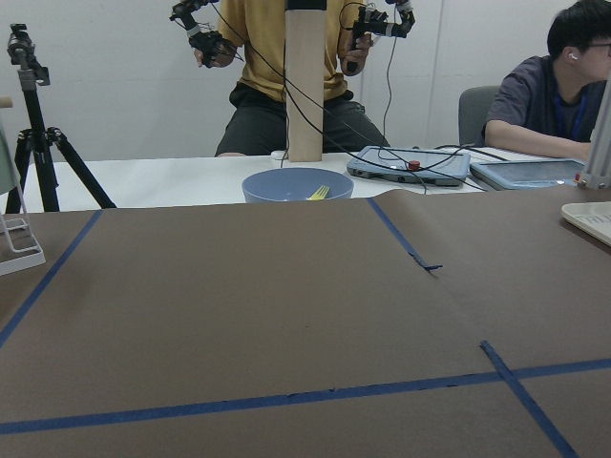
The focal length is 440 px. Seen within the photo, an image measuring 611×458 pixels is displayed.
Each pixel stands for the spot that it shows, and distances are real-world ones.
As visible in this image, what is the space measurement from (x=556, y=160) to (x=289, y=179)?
757 mm

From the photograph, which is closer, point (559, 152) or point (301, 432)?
point (301, 432)

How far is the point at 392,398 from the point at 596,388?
0.152 metres

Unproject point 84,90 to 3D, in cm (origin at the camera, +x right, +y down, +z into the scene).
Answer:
(-111.7, -71.4, 223.4)

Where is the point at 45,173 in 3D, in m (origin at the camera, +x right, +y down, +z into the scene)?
(-0.430, -0.096, 0.731)

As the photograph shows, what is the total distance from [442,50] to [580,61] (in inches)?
44.95

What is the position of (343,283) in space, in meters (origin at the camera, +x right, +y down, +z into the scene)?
(0.039, 0.054, 0.460)

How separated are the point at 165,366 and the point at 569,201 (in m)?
0.627

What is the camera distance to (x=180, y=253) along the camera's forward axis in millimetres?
523

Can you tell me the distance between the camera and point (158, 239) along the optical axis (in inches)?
21.96

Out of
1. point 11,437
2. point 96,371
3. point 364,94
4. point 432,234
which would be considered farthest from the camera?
point 364,94

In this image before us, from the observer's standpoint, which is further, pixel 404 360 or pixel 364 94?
pixel 364 94

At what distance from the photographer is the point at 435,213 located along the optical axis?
0.635 metres

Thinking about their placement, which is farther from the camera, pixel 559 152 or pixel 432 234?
pixel 559 152

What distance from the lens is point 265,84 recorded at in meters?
1.541

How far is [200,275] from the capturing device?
0.476 m

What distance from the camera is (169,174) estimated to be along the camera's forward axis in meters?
1.151

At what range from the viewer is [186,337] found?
1.246ft

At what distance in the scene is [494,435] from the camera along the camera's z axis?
287 mm

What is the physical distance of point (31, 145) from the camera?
0.733 metres

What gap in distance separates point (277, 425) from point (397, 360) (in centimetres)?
11.2

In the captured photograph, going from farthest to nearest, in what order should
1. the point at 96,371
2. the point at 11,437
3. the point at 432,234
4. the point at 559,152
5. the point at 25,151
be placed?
the point at 559,152, the point at 25,151, the point at 432,234, the point at 96,371, the point at 11,437

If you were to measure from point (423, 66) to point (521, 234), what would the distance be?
2143mm
